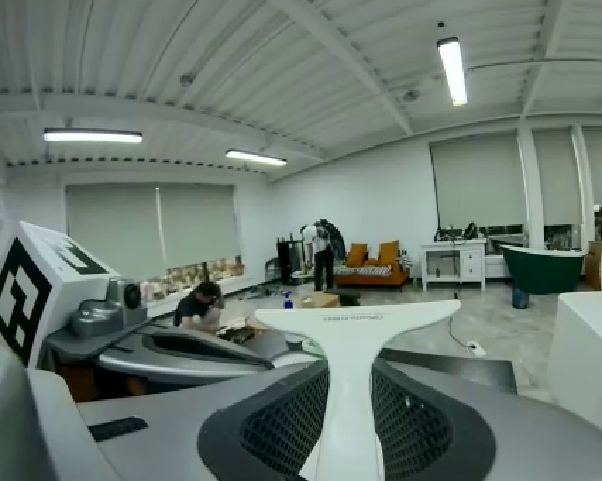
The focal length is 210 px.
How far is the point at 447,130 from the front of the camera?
9.627 feet

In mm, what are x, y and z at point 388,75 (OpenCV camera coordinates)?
(911, -1962, 2023)

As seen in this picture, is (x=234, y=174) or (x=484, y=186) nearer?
(x=484, y=186)

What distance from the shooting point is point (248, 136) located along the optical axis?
3.144 meters

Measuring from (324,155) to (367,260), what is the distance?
2.336 m

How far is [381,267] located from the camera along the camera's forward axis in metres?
3.395

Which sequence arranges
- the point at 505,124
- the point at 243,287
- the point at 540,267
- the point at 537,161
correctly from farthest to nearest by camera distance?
1. the point at 243,287
2. the point at 505,124
3. the point at 537,161
4. the point at 540,267

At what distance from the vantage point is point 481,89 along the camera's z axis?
1.917 meters

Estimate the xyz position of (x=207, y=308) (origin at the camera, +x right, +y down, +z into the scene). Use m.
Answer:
(-1.075, 0.742, 2.330)

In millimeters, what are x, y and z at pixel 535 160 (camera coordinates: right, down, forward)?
(3513, -1394, 1985)

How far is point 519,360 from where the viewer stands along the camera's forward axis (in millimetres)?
899

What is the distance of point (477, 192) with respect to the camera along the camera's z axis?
9.153ft

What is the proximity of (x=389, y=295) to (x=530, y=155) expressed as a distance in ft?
10.803

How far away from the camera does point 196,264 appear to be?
14.817 ft

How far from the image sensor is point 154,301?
3.557 m

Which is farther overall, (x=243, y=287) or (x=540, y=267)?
(x=243, y=287)

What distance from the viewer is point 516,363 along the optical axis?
887 millimetres

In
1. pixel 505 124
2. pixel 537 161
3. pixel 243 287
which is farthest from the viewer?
pixel 243 287

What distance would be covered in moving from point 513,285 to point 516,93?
2860mm

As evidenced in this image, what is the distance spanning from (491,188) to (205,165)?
559.1 cm

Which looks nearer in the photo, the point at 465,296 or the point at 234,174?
the point at 465,296

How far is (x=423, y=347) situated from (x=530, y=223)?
2.833 m

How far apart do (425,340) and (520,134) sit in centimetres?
358.5
